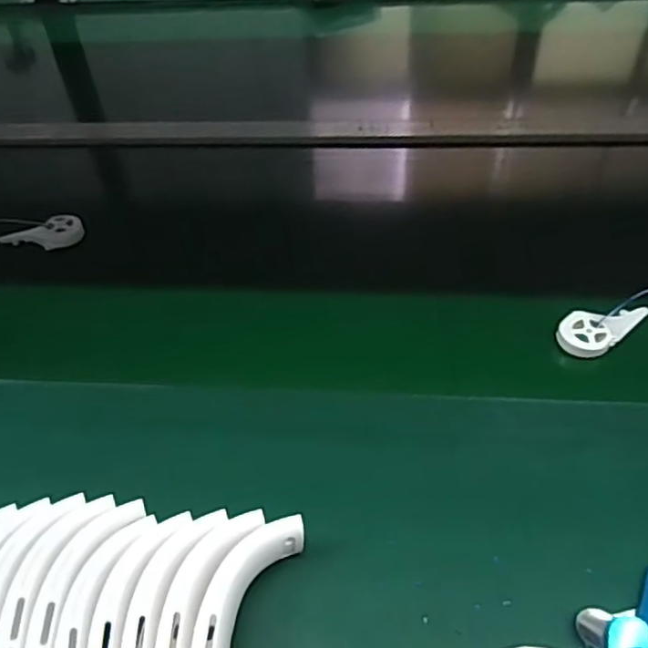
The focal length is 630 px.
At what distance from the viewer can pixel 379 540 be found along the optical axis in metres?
0.432

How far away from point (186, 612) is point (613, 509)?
0.302 m

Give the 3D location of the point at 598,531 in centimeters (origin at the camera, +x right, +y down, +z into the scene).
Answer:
(19.0, 14.7, 43.0)

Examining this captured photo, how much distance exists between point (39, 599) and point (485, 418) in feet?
1.105

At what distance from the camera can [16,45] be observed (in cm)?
137.2

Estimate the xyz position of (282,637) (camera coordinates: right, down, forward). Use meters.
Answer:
(-0.026, 0.204, 0.387)

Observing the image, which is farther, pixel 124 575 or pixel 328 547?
pixel 328 547

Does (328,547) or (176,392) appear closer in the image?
(328,547)

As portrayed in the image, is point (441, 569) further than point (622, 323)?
No

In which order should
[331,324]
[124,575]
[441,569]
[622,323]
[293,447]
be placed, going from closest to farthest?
[124,575]
[441,569]
[293,447]
[622,323]
[331,324]

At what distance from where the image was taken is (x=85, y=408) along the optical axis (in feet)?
1.800

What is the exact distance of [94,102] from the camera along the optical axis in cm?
129.3

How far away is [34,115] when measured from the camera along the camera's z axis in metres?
1.476

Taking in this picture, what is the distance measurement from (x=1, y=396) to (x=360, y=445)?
1.041 feet

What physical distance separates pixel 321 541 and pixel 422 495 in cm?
8.1

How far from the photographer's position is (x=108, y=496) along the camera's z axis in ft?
1.418

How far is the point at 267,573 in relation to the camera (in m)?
0.411

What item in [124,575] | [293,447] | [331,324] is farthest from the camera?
[331,324]

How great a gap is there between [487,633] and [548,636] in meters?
0.038

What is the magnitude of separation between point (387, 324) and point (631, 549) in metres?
0.402

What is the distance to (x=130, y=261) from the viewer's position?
146.4cm

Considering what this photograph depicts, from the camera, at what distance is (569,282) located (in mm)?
2198

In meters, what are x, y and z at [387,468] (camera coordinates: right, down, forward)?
(0.048, 0.112, 0.466)
